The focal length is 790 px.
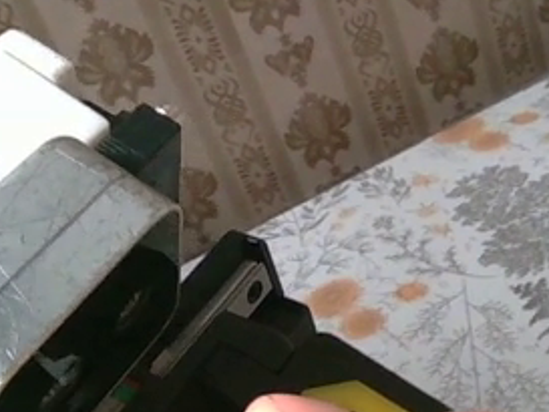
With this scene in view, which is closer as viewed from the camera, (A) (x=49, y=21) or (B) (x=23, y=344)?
(B) (x=23, y=344)

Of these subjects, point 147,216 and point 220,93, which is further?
point 220,93

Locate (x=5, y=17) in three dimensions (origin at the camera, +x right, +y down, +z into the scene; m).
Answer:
(-0.210, -0.147, 0.621)

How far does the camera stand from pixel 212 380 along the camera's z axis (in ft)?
0.525

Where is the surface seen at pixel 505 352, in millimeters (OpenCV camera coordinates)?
(129, 82, 432)

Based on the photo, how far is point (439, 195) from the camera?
1.960ft

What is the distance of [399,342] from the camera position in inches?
18.54

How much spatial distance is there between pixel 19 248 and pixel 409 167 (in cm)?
55.7

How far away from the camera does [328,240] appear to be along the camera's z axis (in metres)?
0.602

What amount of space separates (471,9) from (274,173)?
0.799 feet

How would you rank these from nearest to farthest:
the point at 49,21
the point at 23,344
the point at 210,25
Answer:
the point at 23,344
the point at 49,21
the point at 210,25

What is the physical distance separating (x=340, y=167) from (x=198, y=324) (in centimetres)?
59.9

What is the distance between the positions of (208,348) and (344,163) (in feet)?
1.989

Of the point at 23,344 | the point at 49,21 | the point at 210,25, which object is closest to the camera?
the point at 23,344

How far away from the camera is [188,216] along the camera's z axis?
0.732 metres

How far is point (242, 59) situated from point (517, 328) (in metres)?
0.361

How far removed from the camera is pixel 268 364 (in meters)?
0.162

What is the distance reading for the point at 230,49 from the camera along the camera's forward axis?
690 mm

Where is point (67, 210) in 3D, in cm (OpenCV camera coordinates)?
(-3.2, 0.1, 12.1)

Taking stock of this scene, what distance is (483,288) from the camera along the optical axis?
0.485 metres

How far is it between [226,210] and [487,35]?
304mm

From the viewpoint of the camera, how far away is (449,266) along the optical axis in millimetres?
518
